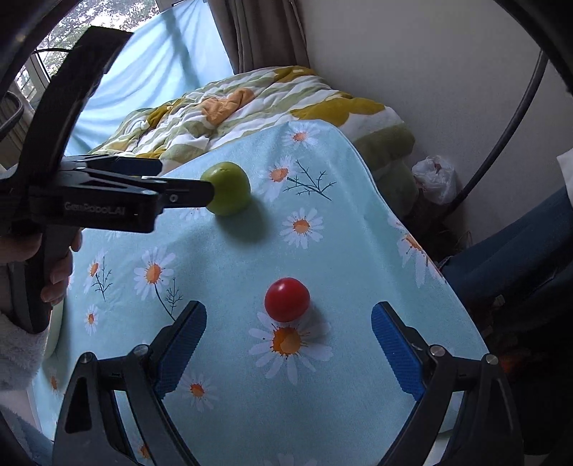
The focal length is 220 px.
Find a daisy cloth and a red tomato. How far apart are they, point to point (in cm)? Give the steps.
Daisy cloth: pixel (309, 390), depth ~ 13.6 cm
Red tomato: pixel (287, 298), depth ~ 14.8 cm
Offset across the image ~ 7.3 cm
Depth offset = 14.8 - 13.6 = 1.2 cm
Straight-line distance = sqrt(offset across the image**2 + depth offset**2) = sqrt(7.3**2 + 1.2**2) = 7.4 cm
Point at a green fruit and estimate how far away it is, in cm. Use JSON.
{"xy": [227, 177], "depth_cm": 18.9}
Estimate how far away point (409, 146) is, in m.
0.399
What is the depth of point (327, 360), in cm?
14.5
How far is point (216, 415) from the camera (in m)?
0.133
